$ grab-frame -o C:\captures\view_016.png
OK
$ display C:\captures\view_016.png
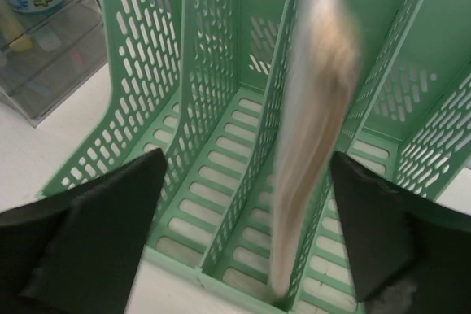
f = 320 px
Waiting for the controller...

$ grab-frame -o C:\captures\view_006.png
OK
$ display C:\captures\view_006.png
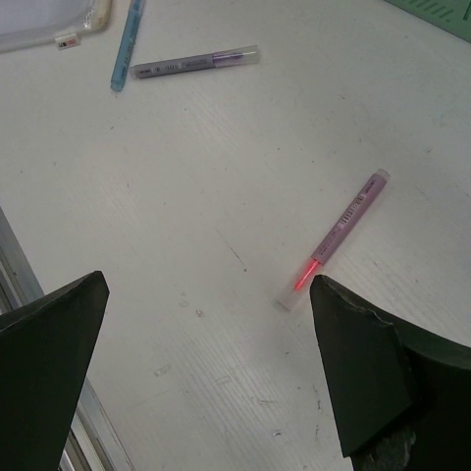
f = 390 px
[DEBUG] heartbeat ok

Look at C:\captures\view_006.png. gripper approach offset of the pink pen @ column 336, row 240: 0.09 meters
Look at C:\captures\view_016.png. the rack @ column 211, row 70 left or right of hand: left
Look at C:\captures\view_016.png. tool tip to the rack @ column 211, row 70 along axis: 0.18 meters
